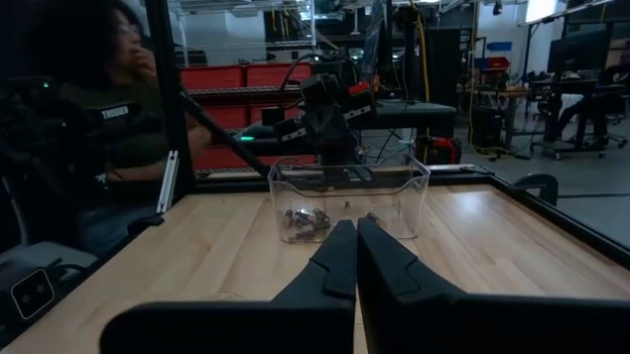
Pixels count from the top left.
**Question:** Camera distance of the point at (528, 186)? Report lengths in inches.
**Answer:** About 25.8in.

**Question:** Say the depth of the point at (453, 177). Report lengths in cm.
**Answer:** About 76.9cm.

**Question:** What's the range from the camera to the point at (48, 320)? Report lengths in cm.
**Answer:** About 36.6cm.

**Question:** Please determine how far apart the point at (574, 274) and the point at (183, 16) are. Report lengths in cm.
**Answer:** About 487.7cm.

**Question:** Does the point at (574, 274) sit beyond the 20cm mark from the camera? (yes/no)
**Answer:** Yes.

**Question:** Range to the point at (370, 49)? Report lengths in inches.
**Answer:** About 44.9in.

